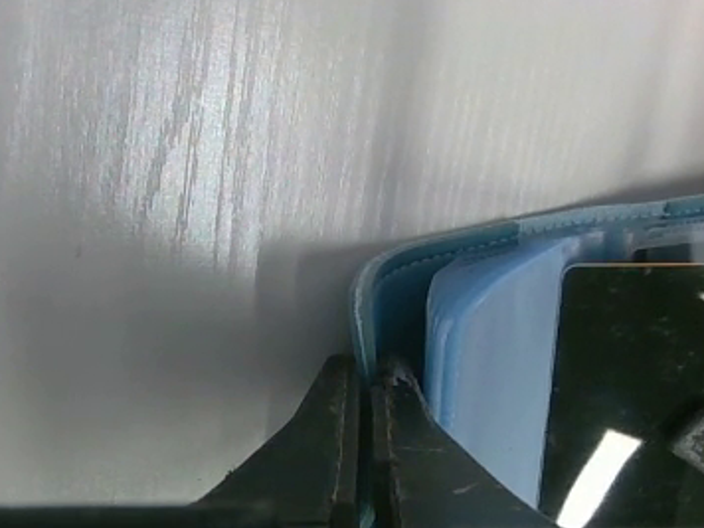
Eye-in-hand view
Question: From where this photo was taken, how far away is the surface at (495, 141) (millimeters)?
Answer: 155 mm

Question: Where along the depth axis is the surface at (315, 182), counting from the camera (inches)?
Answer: 5.3 in

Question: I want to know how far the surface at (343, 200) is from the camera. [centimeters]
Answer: 13.9 cm

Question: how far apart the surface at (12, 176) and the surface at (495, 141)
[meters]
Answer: 0.090 m

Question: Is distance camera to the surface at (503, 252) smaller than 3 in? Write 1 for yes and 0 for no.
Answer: 0

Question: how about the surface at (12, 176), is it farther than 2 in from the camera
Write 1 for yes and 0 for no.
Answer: 1

